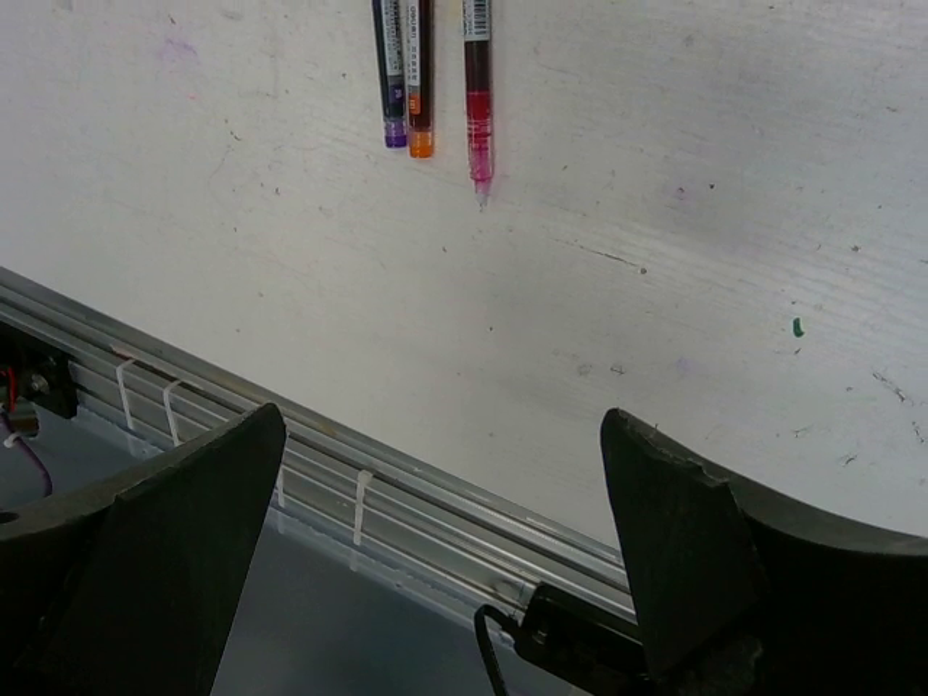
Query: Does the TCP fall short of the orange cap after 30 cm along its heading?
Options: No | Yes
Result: No
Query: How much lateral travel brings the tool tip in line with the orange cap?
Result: 1.3 cm left
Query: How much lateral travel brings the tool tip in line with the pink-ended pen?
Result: 1.1 cm right
